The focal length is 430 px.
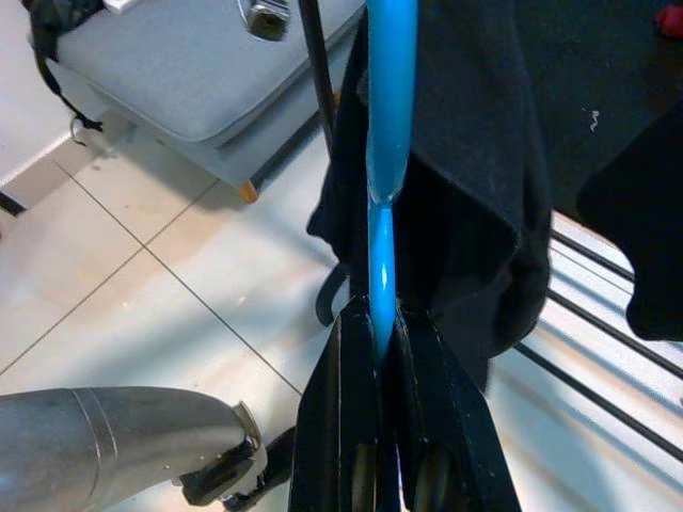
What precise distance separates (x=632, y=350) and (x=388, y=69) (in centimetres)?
88.1

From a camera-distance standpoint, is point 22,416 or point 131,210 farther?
point 131,210

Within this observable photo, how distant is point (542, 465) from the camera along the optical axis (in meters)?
0.718

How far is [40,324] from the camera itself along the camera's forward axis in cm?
99.2

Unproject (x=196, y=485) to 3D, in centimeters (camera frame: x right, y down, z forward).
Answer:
(-15.5, 25.6, 46.7)

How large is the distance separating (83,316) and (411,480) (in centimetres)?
109.0

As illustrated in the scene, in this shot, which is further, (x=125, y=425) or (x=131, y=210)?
(x=131, y=210)

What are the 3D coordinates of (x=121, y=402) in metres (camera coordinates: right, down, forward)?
(-0.183, 0.128, 0.359)

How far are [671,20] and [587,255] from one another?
2.081 feet

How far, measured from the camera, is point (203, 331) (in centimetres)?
92.8

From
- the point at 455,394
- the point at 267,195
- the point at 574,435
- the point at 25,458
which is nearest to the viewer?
the point at 455,394

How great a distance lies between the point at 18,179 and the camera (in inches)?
43.00

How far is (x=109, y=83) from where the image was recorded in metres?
0.846

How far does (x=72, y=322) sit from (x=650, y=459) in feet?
3.788

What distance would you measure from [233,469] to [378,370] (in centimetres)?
47.3

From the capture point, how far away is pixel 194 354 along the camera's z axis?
0.900m

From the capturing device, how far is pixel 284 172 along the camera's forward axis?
43.04 inches

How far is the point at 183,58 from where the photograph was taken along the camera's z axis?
795mm

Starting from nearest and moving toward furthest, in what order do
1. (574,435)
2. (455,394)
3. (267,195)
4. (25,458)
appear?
(455,394)
(25,458)
(574,435)
(267,195)

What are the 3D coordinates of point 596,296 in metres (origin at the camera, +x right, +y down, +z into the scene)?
(0.488, 0.087, 0.817)

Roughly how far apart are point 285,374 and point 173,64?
0.629 metres

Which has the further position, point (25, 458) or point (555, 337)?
point (555, 337)

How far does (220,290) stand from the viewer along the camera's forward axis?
0.975m
